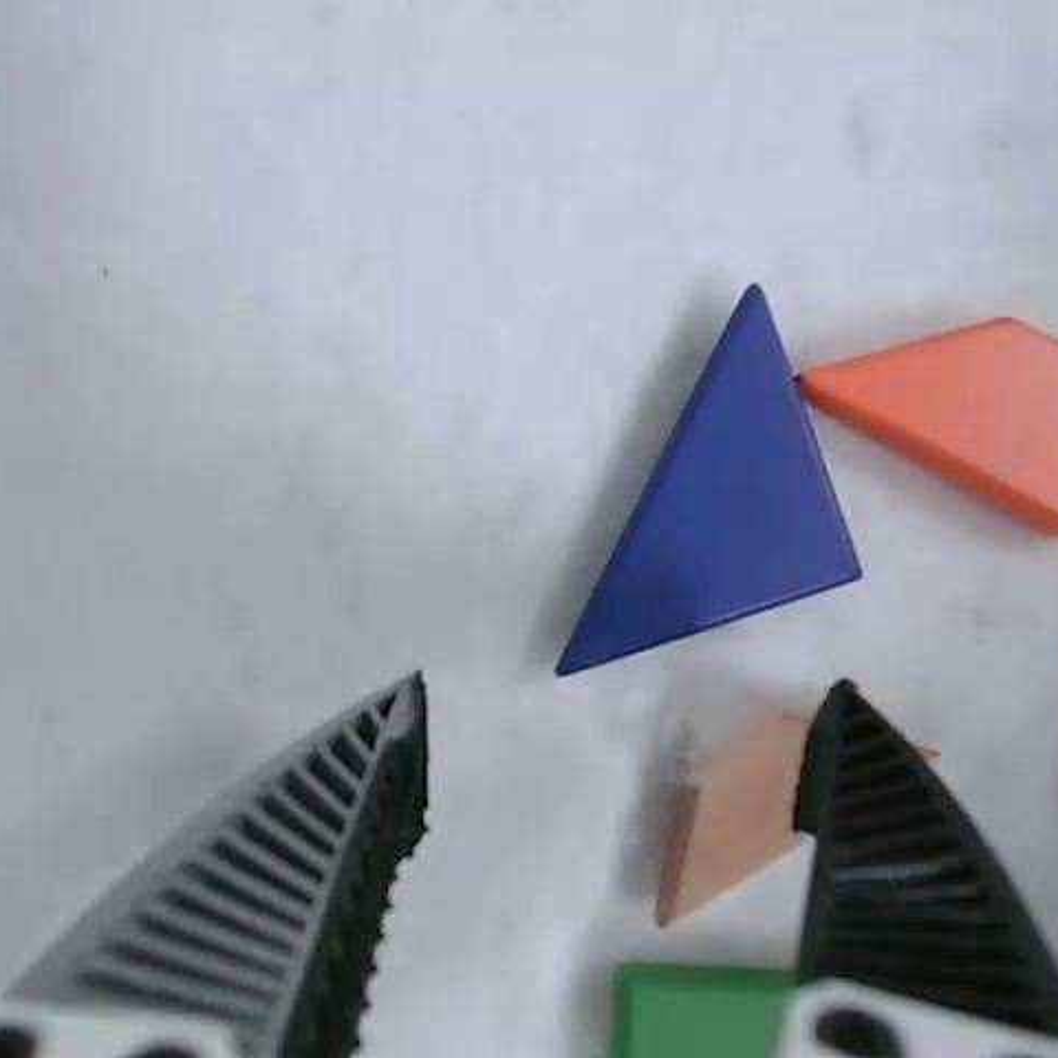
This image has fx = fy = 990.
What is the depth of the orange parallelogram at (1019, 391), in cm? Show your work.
Physical span ≈ 2.6 cm
Endpoints: (966, 489), (1051, 335)
Apparent span = √((1051 − 966)² + (489 − 335)²) = 176 px
Depth = focal length × physical span ÷ apparent span = 990 × 2.6 ÷ 176 = 14.6 cm
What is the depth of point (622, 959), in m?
0.141
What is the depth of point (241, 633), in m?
0.144
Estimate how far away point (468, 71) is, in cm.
15.2
